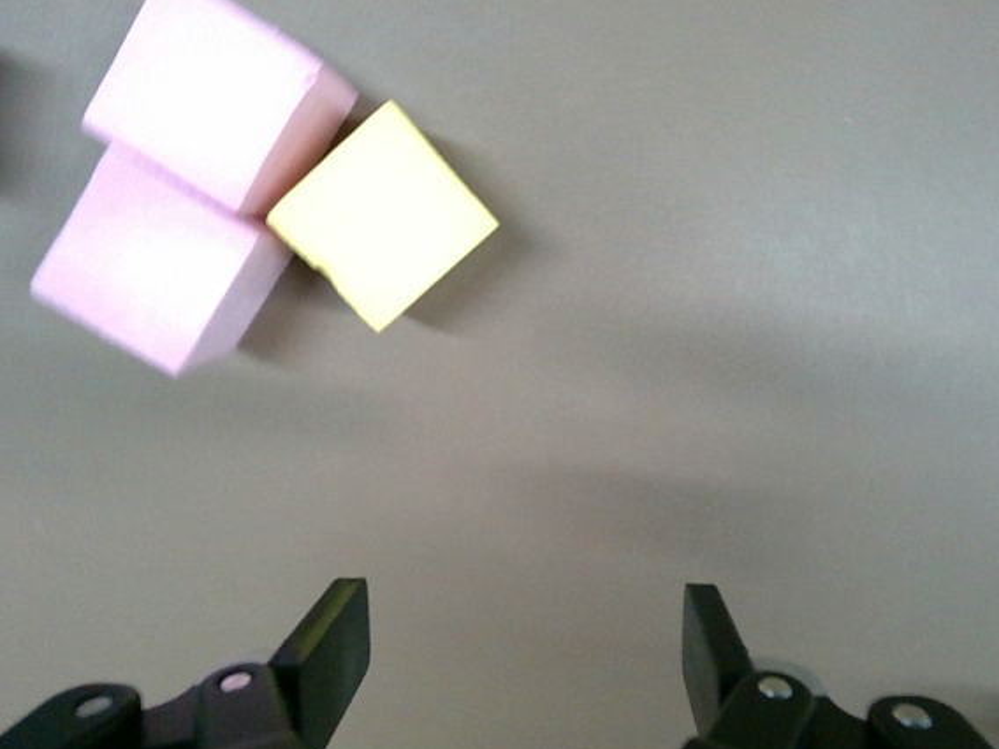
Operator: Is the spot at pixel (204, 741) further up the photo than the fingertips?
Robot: No
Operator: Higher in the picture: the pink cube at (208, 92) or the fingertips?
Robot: The pink cube at (208, 92)
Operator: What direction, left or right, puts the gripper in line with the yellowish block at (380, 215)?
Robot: Left
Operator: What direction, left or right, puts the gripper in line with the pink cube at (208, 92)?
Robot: Left
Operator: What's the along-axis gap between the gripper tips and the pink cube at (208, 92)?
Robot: 0.090 metres
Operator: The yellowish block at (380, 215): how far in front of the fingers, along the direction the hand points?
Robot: 0.100 metres
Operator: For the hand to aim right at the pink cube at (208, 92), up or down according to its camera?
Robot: Up
